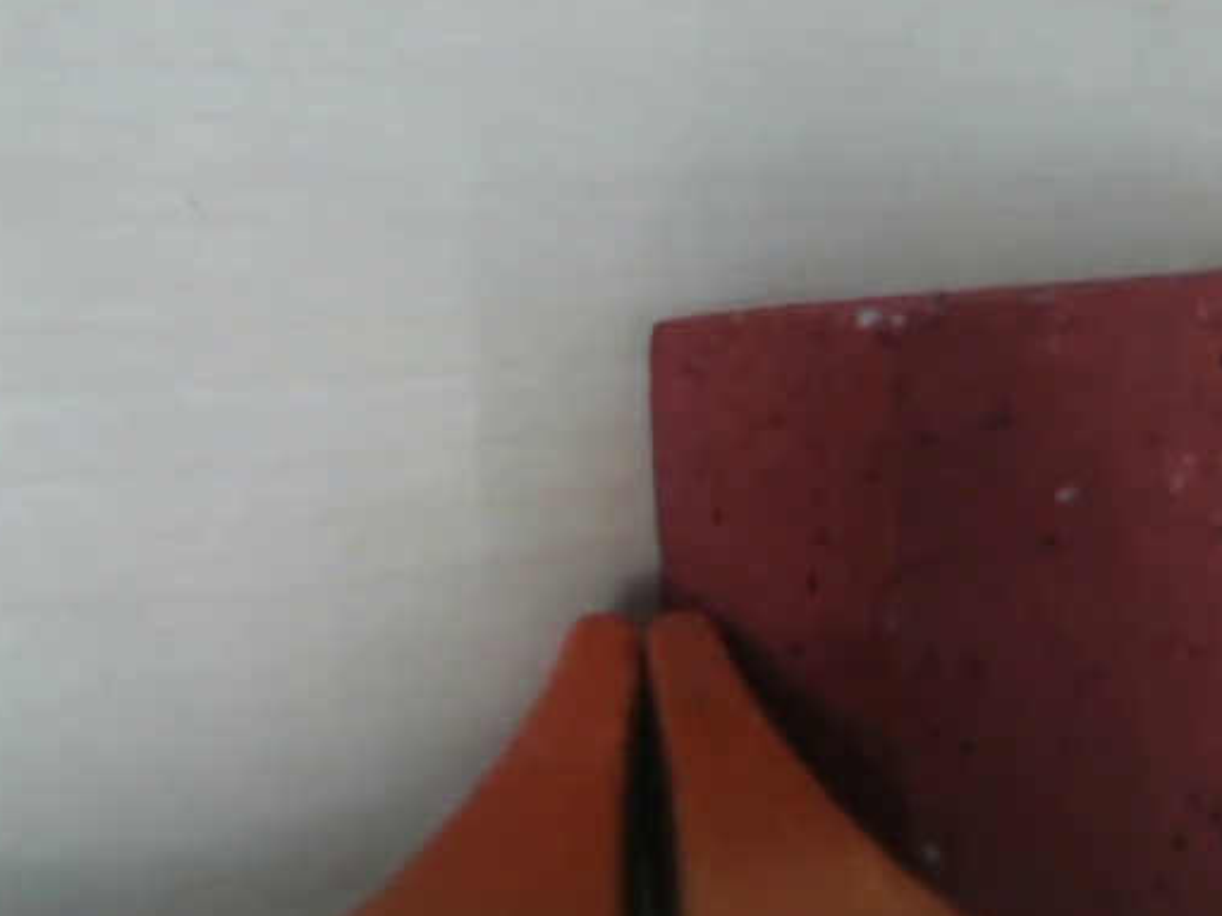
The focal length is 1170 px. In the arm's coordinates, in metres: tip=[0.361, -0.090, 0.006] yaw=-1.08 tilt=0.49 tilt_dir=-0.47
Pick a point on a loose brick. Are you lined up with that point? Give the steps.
Loose brick: pixel (1065, 642)
Going straight down, the gripper lands at: (602, 675)
Gap right in the picture ≈ 0.017 m
Gap up in the picture ≈ 0.016 m
Picture right, in the arm's axes = (cos(yaw), sin(yaw)) = (cos(-1.08), sin(-1.08)) = (0.471, -0.882)
Picture up, in the arm's axes = (-sin(yaw), cos(yaw)) = (0.882, 0.471)
Move = gap right × picture right + gap up × picture up = 0.017 × (0.471, -0.882) + 0.016 × (0.882, 0.471) = (0.022, -0.007) m
New position = tip + move = (0.361, -0.090) + (0.022, -0.007) = (0.383, -0.097) m
Length of the move = √(0.022² + (-0.007)²) = 0.023 m
Lined up (within 0.02 m)? 0.023 ≥ 0.02, so no
